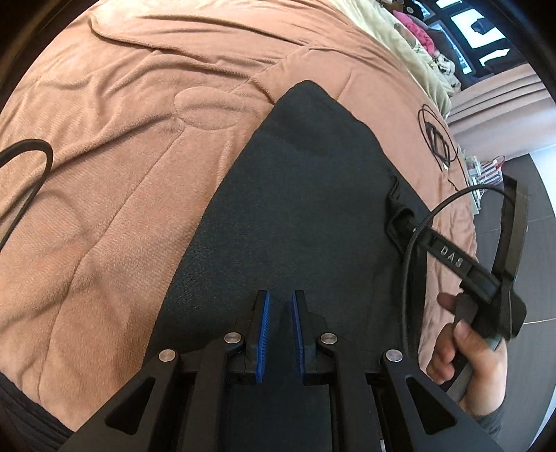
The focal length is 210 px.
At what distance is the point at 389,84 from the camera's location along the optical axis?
1.166 feet

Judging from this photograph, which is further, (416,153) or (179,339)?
(416,153)

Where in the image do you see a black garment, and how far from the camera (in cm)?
(305, 215), 14.0 cm

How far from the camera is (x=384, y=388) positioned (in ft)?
0.178

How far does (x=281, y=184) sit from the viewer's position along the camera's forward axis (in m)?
0.133

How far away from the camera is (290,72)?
7.18 inches

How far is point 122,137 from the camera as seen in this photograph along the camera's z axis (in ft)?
0.306

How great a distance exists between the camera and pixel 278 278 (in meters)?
0.124

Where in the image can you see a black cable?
(48, 151)

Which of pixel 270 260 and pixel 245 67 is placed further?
pixel 245 67

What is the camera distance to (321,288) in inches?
5.51

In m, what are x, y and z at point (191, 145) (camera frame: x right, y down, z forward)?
(-0.055, -0.060, 0.116)

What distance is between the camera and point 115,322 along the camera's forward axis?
3.05 inches

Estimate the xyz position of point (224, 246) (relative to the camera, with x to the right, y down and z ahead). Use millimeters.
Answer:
(-29, 3, 110)

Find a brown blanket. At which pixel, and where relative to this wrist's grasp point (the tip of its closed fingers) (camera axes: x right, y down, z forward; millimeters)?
[121,145], offset (-95, -92, -38)

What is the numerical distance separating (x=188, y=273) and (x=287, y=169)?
9.0 cm

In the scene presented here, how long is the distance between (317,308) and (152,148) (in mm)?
146

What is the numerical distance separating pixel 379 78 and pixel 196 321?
1.759 ft

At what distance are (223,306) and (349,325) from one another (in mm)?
99

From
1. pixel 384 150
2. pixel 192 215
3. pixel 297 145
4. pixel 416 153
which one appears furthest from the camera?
pixel 416 153
